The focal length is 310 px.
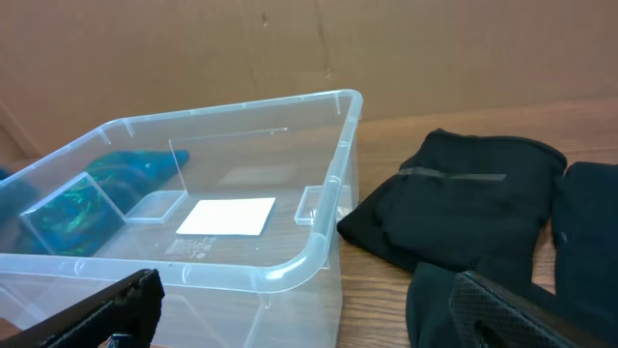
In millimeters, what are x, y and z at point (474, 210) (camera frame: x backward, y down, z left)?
(-287, 35, -155)

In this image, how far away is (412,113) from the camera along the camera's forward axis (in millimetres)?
596

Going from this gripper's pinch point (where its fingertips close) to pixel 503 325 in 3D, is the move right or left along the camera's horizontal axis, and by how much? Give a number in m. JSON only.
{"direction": "right", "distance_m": 0.046}

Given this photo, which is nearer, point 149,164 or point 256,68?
point 149,164

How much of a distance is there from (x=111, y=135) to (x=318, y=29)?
1.272 ft

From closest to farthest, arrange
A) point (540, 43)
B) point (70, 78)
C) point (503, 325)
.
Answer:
1. point (503, 325)
2. point (540, 43)
3. point (70, 78)

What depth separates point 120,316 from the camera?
0.075 m

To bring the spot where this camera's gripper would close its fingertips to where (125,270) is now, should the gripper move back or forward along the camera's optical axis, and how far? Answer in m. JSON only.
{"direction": "forward", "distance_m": 0.104}

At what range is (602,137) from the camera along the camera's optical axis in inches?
16.36

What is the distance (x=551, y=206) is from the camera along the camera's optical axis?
29.2cm

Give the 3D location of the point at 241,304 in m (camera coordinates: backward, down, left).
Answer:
(-0.200, 0.084, 0.041)

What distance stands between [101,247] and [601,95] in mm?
811

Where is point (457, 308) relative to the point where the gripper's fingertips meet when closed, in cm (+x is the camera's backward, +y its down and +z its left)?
(0.1, 0.6, -4.6)

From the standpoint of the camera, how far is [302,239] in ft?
1.201

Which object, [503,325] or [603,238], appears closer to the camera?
[503,325]

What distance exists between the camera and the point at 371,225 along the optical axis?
329mm

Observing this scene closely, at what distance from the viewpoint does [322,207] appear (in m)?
0.198

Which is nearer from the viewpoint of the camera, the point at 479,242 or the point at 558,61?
the point at 479,242

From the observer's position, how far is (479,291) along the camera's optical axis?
0.082 meters

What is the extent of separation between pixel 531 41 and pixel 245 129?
474 mm

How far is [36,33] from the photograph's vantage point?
665mm

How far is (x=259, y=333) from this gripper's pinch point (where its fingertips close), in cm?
15.9

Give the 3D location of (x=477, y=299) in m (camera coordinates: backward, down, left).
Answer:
(-0.082, 0.033, -0.045)

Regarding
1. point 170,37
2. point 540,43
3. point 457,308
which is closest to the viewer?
point 457,308

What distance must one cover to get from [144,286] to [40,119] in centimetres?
96.0

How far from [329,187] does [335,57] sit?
0.425 metres

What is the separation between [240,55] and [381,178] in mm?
369
